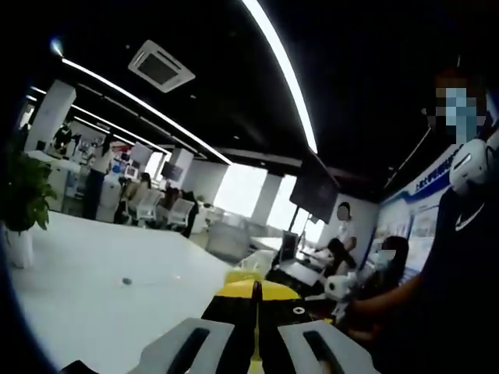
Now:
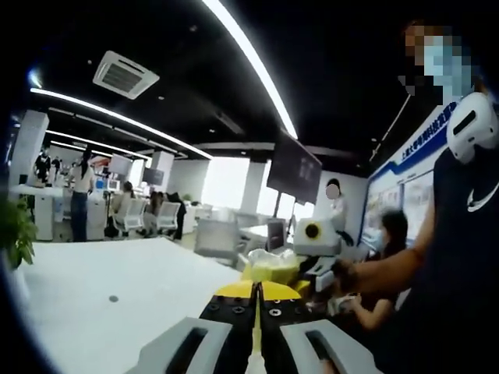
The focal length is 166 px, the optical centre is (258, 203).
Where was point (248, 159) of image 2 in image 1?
[266, 170]
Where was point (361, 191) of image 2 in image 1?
[371, 216]
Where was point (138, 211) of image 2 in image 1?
[152, 202]
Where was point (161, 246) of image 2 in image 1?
[174, 239]
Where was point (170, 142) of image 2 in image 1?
[192, 141]
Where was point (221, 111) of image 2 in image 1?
[247, 120]
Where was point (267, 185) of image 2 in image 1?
[290, 199]
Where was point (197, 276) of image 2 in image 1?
[209, 273]
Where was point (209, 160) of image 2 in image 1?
[228, 165]
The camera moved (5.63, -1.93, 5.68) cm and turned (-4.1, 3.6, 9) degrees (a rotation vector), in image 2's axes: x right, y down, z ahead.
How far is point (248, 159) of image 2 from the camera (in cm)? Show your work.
Same point in image 1: (266, 170)
Lens distortion: small
With the camera's turn undone = (266, 170) rotated by (4.1, -3.6, -9) degrees = (249, 157)
Disparity in y = 157 − 159 = -2 px, too small to triangulate
Estimated depth ≈ 539.8 cm
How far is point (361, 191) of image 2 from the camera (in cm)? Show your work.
Same point in image 1: (371, 216)
Lens distortion: too large to triangulate
Estimated depth ≈ 382.0 cm
